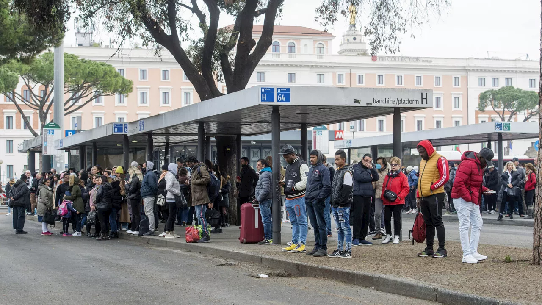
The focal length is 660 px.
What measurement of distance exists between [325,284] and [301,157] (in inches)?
243

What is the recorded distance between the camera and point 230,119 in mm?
14969

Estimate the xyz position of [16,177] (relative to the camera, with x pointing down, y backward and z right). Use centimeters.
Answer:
(272, -7125, -2740)

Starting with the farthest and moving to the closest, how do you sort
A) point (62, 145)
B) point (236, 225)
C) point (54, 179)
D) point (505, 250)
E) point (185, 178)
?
point (62, 145) > point (54, 179) > point (236, 225) > point (185, 178) > point (505, 250)

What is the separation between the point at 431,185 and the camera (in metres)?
9.87

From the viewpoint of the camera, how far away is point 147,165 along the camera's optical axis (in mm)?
14930

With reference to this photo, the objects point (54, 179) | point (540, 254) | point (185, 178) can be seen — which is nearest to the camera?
point (540, 254)

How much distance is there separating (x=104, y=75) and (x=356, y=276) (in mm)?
54894

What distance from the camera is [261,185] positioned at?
41.7 feet

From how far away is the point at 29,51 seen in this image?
73.6 ft

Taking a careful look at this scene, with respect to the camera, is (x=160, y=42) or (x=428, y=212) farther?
(x=160, y=42)

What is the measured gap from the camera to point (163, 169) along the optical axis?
14500 mm

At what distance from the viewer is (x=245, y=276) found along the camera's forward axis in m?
9.41

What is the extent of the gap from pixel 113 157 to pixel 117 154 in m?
0.27

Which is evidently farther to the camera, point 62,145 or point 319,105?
point 62,145

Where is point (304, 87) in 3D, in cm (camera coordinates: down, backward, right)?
(-125, -1262, 64)

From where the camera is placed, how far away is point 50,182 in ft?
74.6

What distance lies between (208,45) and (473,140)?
13.9 meters

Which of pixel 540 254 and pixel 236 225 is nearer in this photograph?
pixel 540 254

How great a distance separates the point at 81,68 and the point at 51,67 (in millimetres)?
2696

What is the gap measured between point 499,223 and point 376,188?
7.63 metres

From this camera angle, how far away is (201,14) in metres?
19.4

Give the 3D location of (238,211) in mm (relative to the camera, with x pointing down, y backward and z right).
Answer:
(1605, -18094, -887)
